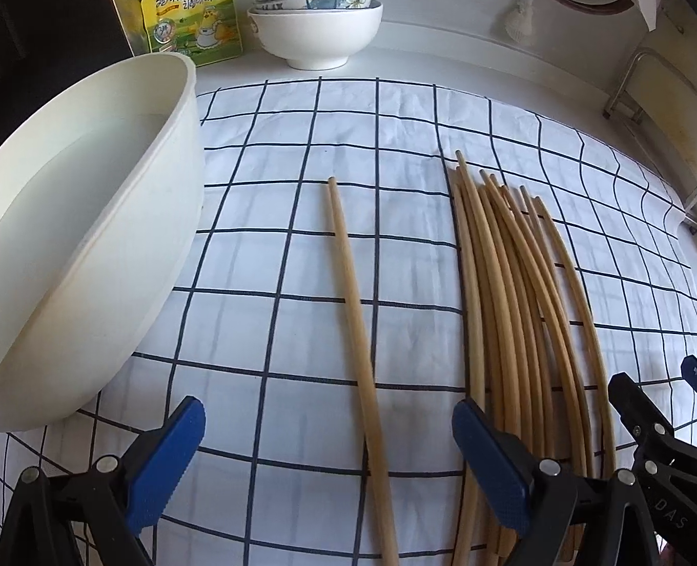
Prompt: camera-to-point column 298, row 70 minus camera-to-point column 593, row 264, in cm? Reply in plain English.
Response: 10.6 centimetres.

